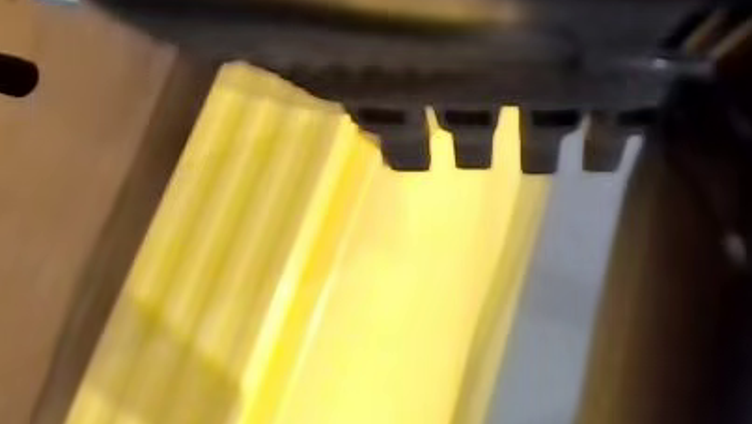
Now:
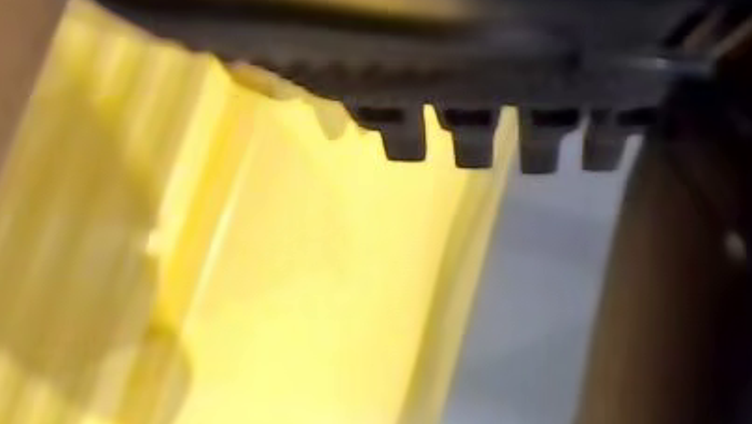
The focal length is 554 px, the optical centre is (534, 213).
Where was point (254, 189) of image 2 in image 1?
[327, 312]
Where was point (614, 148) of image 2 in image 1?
on the gripper
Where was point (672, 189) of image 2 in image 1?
on the gripper
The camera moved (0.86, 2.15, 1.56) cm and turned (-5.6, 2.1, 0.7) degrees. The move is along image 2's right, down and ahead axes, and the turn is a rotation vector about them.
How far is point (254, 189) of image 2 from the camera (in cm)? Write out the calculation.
Match in image 1: (327, 312)
Lens distortion: small
Corrected for the turn = (327, 312) rotated by (5.6, -2.1, -0.7) degrees = (307, 261)
Disparity in y = 261 - 189 = 72 px
Pixels from centre = 261 - 213 = 48 px
Depth = (focal length · move down - pixels from centre · move ahead) / disparity = (554 · 2.15 - 48 · 1.56) / 72 = (1191.1 - 74.88) / 72 = 1116.22 / 72 = 15.5 cm
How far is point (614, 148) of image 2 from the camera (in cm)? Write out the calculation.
Match in image 1: it moves with the camera, so can't triangulate
Depth by eye ≈ 12.0 cm
